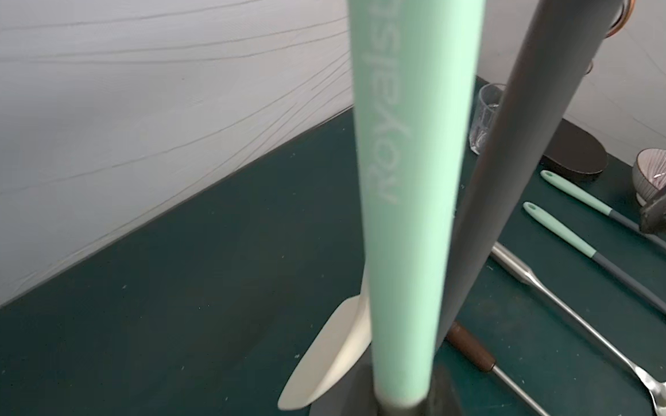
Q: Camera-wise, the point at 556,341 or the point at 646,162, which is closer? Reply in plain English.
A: The point at 556,341 sits closer.
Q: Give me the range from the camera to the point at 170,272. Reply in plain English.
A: Roughly 18.1 in from the viewpoint.
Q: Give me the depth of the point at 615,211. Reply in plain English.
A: Close to 20.3 in.
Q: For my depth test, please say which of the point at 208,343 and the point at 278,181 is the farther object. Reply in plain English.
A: The farther one is the point at 278,181.
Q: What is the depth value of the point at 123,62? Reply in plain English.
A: I'd say 15.3 in.
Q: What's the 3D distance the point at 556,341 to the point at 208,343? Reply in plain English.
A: They're about 14.4 in apart.
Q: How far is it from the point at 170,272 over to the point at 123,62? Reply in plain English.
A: roughly 8.1 in
